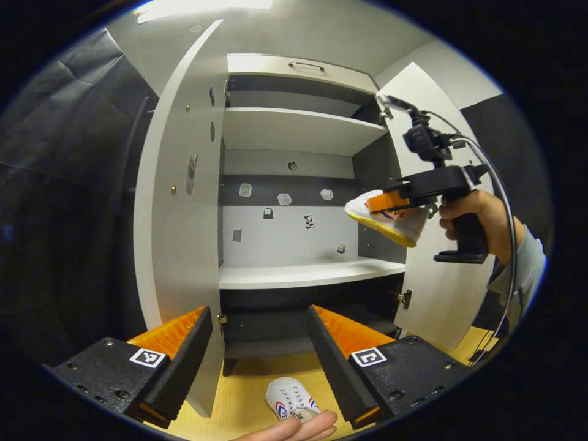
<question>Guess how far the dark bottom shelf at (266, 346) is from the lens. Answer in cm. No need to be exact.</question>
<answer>About 35cm.</answer>
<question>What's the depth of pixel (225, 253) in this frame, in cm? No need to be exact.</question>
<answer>About 59cm.</answer>
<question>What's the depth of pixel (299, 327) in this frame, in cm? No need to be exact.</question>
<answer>About 44cm.</answer>
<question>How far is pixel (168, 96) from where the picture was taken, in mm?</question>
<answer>About 99mm.</answer>
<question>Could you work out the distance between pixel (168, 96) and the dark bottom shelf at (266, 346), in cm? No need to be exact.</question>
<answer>About 50cm.</answer>
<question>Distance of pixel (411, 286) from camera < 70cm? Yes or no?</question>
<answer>Yes.</answer>
